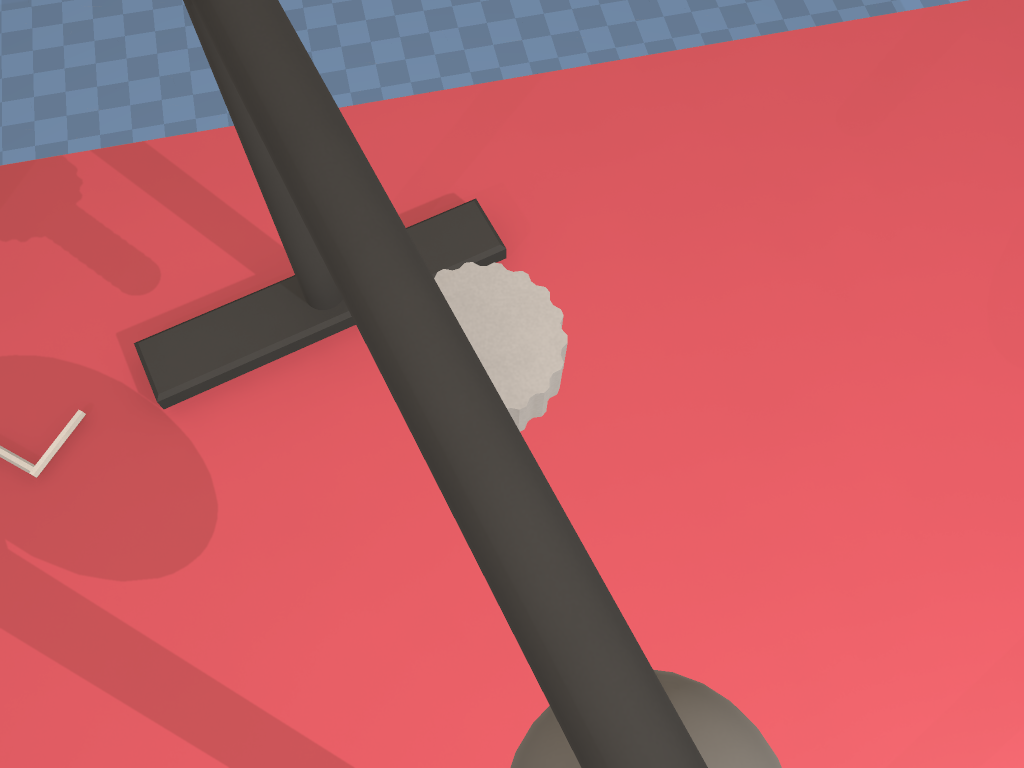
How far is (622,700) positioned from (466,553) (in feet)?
0.716

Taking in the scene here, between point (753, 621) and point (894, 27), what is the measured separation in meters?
0.320

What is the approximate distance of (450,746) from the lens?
0.319 meters

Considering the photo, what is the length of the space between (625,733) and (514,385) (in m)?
0.080

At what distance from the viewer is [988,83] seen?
446 millimetres

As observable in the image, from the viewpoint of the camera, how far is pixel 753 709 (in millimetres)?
326

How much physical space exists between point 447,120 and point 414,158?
0.027 meters

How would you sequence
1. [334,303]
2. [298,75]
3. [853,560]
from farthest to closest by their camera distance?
1. [334,303]
2. [853,560]
3. [298,75]

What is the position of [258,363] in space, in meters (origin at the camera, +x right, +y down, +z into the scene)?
(-0.107, -0.009, 0.373)

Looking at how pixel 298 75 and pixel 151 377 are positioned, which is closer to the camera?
pixel 298 75

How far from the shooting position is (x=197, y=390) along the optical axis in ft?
1.205

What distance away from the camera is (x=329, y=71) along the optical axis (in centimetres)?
149.0

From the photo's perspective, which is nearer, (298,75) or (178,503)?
(298,75)

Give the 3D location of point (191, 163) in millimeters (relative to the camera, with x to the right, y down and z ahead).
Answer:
(-152, -104, 419)

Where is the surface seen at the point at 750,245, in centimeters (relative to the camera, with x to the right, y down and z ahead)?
(10.9, -6.3, 40.6)

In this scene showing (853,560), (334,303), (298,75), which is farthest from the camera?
(334,303)

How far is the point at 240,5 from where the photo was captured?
0.187m

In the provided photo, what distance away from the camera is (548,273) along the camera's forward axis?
15.69 inches

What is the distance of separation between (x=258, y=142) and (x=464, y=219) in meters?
0.133

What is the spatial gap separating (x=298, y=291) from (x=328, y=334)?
0.022m

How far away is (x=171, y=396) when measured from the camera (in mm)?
362

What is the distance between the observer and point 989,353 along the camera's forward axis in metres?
0.386

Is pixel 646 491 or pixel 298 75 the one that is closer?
pixel 298 75
